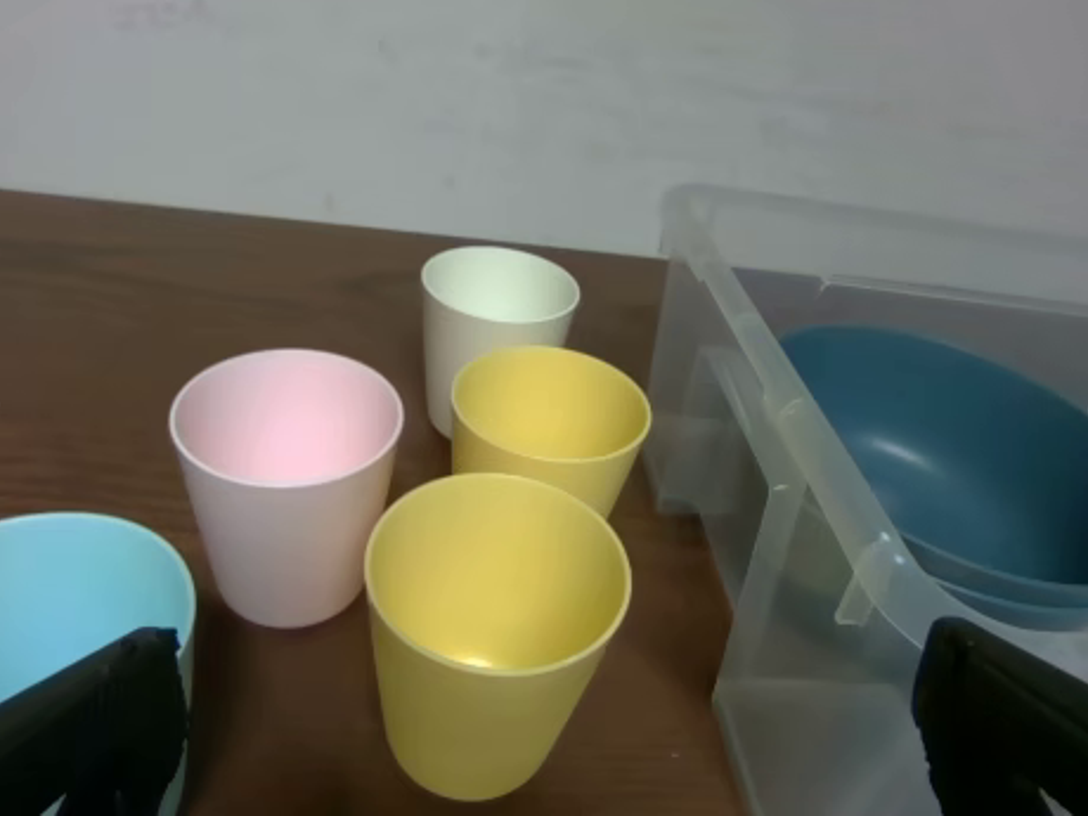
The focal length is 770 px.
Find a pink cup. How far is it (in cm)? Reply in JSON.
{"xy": [285, 417], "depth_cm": 29.4}
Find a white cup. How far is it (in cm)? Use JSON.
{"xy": [500, 294], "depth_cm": 39.0}
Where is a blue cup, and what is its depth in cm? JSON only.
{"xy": [34, 587], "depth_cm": 20.9}
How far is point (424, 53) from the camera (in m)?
0.525
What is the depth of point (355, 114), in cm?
54.4
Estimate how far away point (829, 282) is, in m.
0.391
